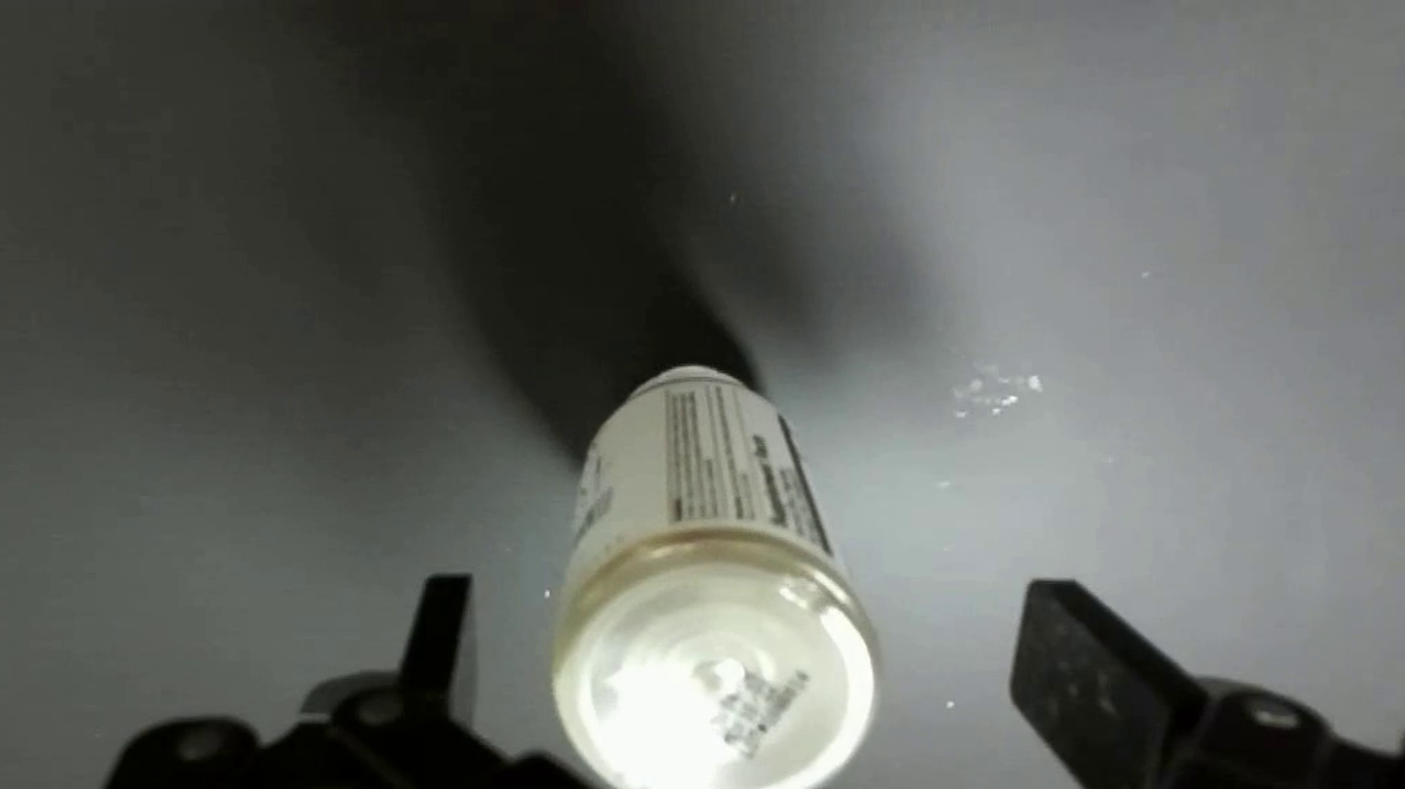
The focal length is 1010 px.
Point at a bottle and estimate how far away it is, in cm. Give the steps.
Position in the image: (714, 658)
Opposite edges: (555, 658), (830, 545)
Apparent size = √((830 - 555)² + (658 - 545)²) = 297 px
Physical size ≈ 4.5 cm
Distance = focal length · physical size / apparent size = 1010 · 4.5 / 297 = 15.3 cm
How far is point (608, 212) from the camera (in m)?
0.230
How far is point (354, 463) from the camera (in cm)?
25.9
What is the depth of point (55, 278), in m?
0.247
